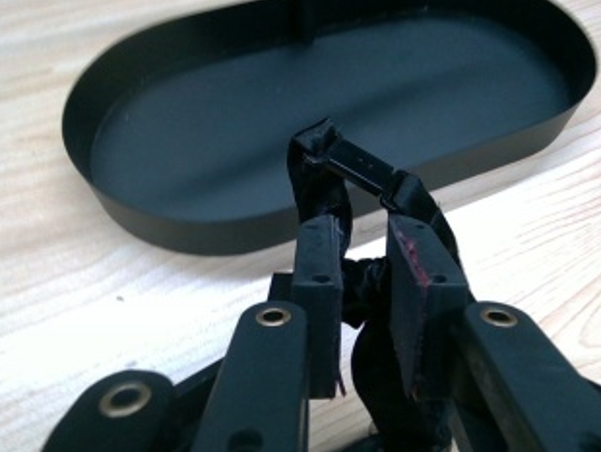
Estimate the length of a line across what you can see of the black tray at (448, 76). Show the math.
Actual span ≈ 29.9 cm
Edges: (86, 177), (566, 17)
Span in the image = √((566 − 86)² + (177 − 17)²) = 506 px
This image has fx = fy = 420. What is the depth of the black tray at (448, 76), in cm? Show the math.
Distance = focal length × actual span / span in the image = 420 × 29.9 / 506 = 24.8 cm
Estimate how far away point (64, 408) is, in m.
0.159
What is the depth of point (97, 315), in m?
0.179
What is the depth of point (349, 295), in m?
0.095
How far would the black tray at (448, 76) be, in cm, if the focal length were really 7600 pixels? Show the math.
Distance = focal length × actual span / span in the image = 7600 × 29.9 / 506 = 449.1 cm
